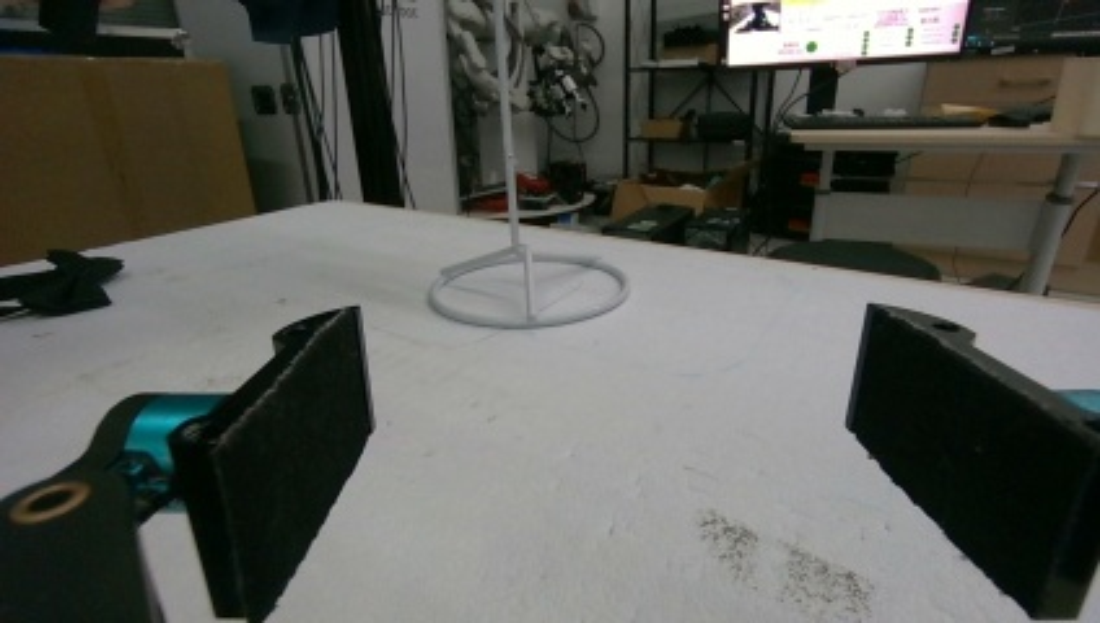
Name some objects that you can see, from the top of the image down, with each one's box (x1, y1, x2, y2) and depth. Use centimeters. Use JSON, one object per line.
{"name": "black metal shelf", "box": [623, 0, 771, 177], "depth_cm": 321.2}
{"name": "cardboard box", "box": [662, 44, 719, 65], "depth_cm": 301.2}
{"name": "cardboard box", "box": [0, 57, 254, 265], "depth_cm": 166.0}
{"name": "black storage box", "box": [695, 112, 752, 140], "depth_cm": 292.2}
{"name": "black keyboard", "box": [783, 114, 983, 130], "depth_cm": 145.7}
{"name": "cardboard box", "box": [641, 119, 688, 140], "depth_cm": 321.6}
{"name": "white desk", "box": [791, 125, 1100, 293], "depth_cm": 155.0}
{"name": "cardboard box", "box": [612, 161, 755, 221], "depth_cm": 251.0}
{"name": "white desk", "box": [0, 202, 1100, 623], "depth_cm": 21.8}
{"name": "black storage box", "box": [602, 205, 695, 247], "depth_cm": 175.6}
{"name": "black storage box", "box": [685, 208, 750, 254], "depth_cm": 176.9}
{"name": "black cloth", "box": [0, 249, 122, 317], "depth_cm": 40.0}

